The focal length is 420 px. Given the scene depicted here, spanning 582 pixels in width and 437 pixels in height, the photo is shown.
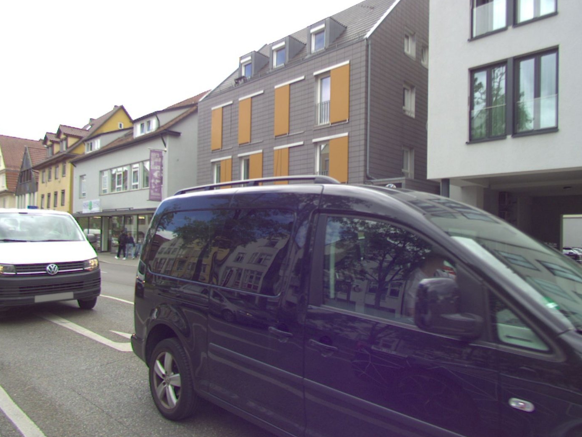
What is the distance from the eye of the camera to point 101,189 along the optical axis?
34.9 meters

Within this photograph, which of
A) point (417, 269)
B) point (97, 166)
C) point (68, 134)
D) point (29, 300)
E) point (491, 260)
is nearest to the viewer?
point (491, 260)

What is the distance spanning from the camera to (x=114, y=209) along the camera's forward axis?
106ft

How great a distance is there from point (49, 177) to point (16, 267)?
144ft

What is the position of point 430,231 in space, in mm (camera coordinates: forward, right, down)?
(1956, 659, 59)

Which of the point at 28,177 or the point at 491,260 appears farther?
the point at 28,177

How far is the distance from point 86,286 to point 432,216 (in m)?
7.01

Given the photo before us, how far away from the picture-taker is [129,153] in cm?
3099

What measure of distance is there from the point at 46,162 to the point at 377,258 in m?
47.8

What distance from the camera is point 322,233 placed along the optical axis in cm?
240

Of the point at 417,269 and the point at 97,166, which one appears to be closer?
the point at 417,269

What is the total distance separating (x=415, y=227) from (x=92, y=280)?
7061 mm

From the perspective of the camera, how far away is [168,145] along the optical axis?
1070 inches

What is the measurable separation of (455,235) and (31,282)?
7048 millimetres

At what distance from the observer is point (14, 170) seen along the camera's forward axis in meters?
57.5

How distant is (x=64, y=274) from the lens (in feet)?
23.4

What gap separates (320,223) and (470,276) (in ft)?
4.19

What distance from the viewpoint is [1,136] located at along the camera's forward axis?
60947mm

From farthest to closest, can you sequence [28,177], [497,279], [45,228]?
1. [28,177]
2. [45,228]
3. [497,279]

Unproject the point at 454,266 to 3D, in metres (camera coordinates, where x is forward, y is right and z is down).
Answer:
(2.54, 1.01, 0.29)

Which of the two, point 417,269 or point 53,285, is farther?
point 53,285

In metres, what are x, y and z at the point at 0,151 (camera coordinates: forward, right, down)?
(58.87, -39.93, -8.91)

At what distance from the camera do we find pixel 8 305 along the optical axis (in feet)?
22.0
